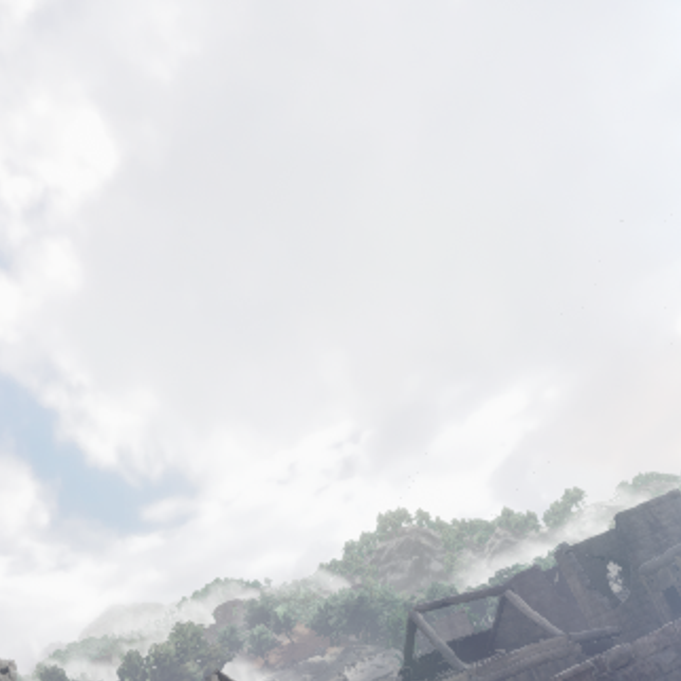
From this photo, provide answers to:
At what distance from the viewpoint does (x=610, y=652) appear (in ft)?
51.4

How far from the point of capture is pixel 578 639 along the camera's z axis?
2706 centimetres

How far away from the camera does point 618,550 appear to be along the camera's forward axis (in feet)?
128

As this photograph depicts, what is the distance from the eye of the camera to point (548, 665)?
86.9 ft

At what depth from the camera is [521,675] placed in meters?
26.1

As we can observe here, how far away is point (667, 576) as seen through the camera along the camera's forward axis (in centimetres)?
2343

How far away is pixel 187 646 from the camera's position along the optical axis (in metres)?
67.4

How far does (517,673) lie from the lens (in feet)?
85.6

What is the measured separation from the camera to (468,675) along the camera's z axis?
25.9 meters
